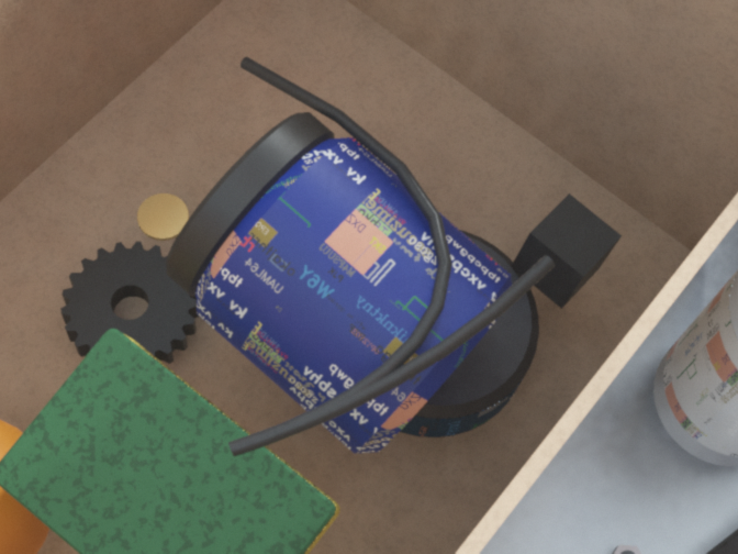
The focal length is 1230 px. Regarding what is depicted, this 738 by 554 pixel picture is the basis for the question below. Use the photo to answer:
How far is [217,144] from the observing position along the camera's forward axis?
564mm

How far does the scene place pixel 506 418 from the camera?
0.521 m

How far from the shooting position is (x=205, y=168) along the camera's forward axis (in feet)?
1.831

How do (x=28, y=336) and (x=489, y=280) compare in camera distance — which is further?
(x=28, y=336)

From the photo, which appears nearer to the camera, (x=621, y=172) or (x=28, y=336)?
(x=28, y=336)

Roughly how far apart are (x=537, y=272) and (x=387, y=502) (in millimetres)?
145

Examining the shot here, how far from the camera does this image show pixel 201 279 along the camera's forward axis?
427 mm

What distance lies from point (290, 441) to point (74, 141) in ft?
0.563

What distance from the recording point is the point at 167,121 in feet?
1.858

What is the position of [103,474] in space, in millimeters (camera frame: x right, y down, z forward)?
(-89, 66, 411)

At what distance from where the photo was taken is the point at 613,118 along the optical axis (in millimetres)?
527

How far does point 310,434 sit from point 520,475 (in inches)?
9.17

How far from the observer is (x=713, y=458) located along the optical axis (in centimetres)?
51.8

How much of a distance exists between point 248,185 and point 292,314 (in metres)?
0.046

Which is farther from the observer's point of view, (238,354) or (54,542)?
(238,354)

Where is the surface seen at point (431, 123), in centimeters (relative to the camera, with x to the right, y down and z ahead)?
(2.9, -7.2, 57.7)

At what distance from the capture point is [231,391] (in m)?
0.516
